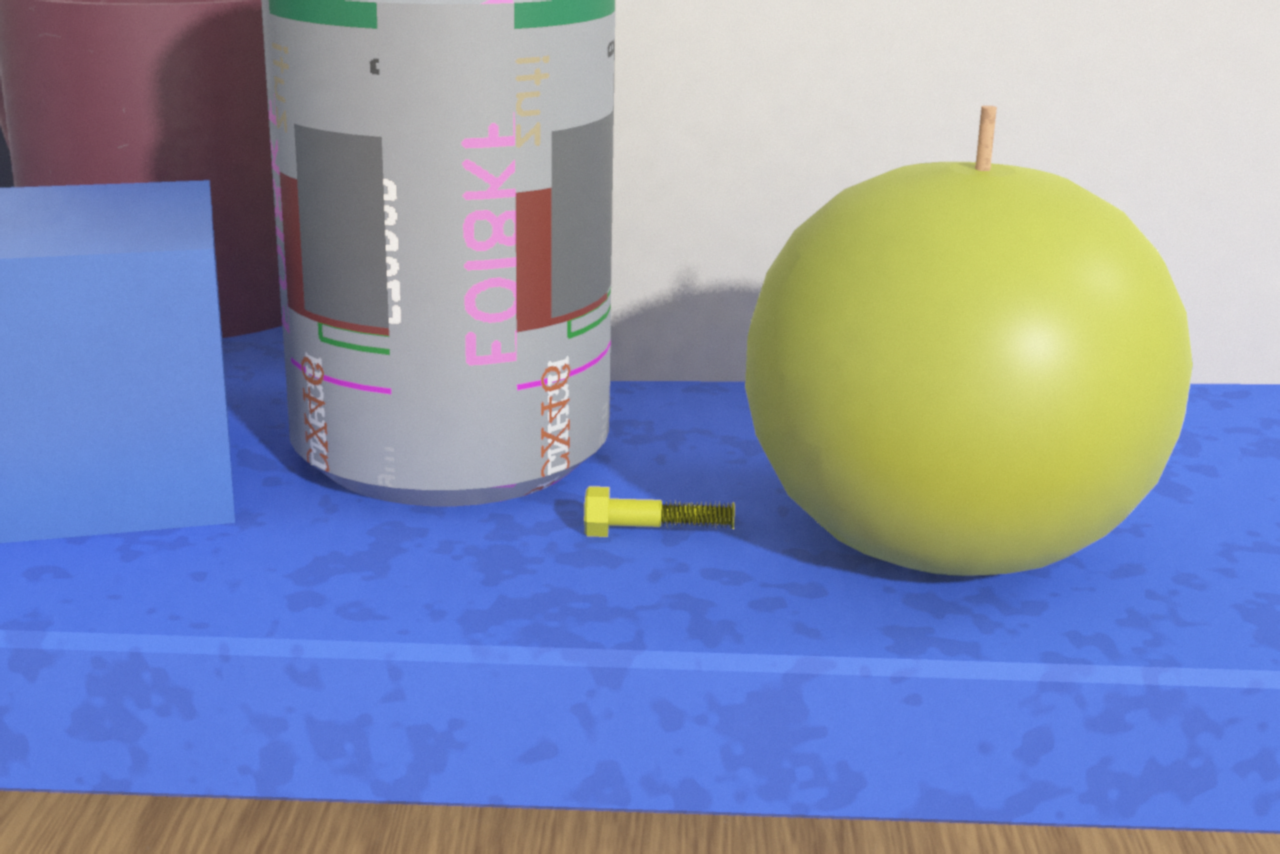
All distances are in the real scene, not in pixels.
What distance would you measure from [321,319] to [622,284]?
88mm

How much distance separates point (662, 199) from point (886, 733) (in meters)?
0.141

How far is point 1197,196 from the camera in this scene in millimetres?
354

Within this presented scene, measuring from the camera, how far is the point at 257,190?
0.379 meters

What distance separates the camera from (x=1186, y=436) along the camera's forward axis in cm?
34.0

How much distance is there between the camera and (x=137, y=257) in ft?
0.881

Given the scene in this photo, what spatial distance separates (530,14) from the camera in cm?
26.5

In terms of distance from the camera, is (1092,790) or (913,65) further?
(913,65)

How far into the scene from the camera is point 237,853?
1543 mm

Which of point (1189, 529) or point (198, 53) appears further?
point (198, 53)

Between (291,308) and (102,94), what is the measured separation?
4.00 inches

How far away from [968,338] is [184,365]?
0.437 feet

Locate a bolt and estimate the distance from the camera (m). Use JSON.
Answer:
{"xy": [647, 513], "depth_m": 0.286}

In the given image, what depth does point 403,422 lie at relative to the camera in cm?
28.6

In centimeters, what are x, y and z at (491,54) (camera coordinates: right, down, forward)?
(-2.4, -6.1, 26.4)

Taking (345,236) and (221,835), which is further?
(221,835)

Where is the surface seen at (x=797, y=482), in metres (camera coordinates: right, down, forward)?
(0.026, 0.009, 0.263)

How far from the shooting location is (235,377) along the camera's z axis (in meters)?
0.360
